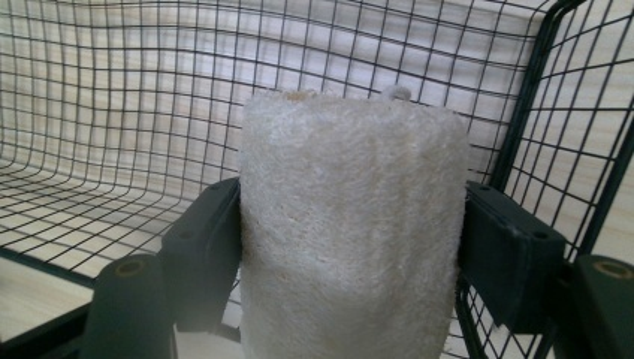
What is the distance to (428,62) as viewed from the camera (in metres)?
0.157

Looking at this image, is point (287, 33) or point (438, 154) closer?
point (438, 154)

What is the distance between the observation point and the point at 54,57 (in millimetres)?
217

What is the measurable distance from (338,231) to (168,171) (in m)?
0.173

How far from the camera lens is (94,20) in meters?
0.203

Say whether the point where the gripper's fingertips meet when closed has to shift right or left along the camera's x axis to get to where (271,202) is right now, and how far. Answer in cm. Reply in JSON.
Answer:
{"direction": "left", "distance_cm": 1.9}

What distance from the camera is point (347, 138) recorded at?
0.212 ft

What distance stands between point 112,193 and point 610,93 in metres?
0.289

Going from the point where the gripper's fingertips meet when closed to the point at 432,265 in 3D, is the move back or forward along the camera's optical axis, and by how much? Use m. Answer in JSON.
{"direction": "back", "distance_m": 0.034}

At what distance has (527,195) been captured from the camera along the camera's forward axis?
158mm

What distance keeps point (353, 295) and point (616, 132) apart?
0.153 meters

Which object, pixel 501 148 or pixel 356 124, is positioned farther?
pixel 501 148

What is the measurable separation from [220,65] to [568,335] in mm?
188

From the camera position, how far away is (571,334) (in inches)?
2.43

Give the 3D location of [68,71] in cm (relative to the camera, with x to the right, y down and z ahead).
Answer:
(-16.7, -7.3, 21.6)

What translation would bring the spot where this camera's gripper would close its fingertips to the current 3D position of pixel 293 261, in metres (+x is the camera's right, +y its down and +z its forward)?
(-0.014, 0.012, -0.038)

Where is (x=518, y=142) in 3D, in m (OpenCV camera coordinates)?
(0.095, -0.017, 0.152)

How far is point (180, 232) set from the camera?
70mm

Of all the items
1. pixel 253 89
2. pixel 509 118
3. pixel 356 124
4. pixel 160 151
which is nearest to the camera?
pixel 356 124

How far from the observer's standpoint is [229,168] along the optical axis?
19.8cm

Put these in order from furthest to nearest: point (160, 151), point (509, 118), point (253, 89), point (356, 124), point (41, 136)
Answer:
point (41, 136)
point (160, 151)
point (253, 89)
point (509, 118)
point (356, 124)

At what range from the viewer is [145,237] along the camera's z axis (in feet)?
0.741

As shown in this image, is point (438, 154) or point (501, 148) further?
point (501, 148)

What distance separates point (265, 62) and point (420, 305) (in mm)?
148

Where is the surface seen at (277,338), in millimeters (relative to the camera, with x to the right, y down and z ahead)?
(-10, 40, 81)

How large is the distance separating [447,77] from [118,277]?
155 mm

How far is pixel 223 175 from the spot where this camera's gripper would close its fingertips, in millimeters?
110
